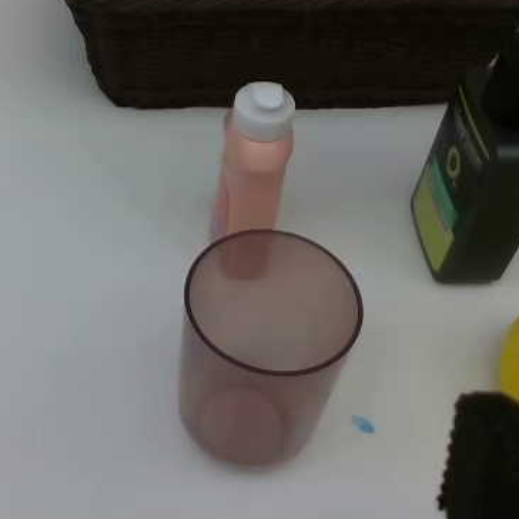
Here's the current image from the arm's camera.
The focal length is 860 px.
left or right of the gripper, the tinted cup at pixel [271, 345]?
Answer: right
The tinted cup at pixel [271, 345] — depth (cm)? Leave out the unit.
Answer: 37.3
